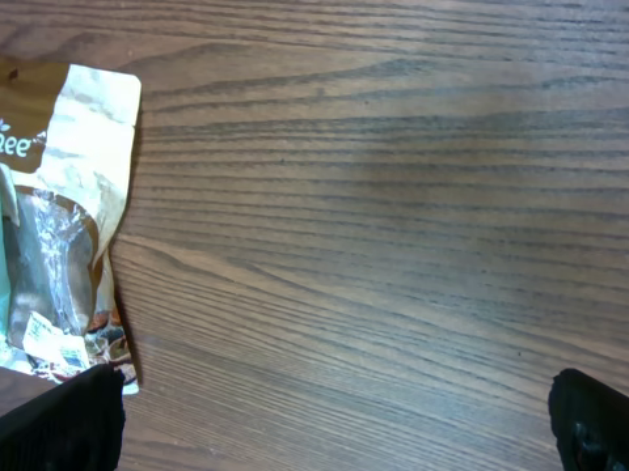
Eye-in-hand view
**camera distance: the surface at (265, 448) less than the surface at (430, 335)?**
No.

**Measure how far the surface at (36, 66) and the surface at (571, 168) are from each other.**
29.3 centimeters.

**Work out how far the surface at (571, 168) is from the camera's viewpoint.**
17.6 centimeters.

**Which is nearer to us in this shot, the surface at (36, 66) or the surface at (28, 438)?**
The surface at (28, 438).

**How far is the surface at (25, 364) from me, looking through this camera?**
32.0 centimeters.

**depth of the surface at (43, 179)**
24.7 centimeters.

